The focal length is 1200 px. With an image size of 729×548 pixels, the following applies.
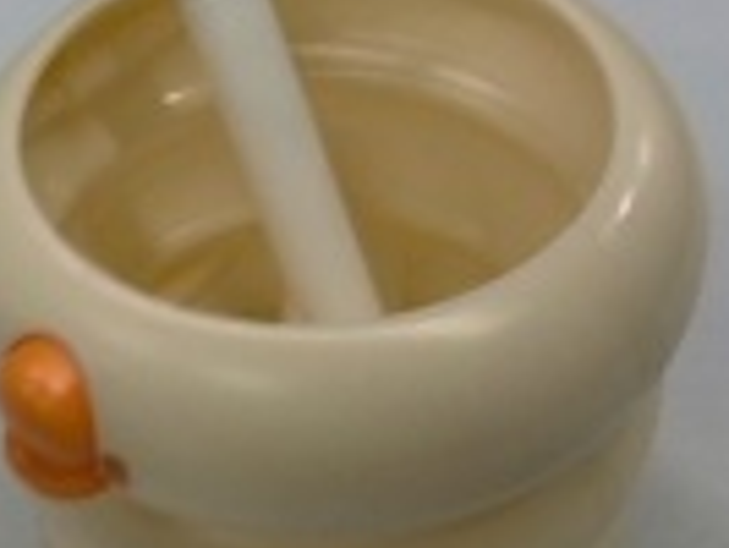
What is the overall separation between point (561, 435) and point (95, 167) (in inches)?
3.19

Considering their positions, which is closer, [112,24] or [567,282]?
[567,282]

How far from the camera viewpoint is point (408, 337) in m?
0.133

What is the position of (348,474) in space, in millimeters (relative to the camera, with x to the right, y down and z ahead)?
(-2, 22, 135)

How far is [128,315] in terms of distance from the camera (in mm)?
134

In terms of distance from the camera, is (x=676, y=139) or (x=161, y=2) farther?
(x=161, y=2)

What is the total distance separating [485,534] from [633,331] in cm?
3.3

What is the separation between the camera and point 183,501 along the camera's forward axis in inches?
5.48

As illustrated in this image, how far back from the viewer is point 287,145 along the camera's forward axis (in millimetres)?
173

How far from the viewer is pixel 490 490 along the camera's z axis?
0.145 meters

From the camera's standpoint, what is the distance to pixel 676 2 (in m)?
0.335

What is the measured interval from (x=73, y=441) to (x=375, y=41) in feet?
0.289

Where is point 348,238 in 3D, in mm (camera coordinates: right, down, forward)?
(-3, -5, 177)

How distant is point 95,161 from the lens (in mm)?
180

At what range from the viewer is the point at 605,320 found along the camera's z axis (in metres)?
0.143

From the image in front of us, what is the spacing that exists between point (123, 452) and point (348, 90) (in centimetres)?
8.4
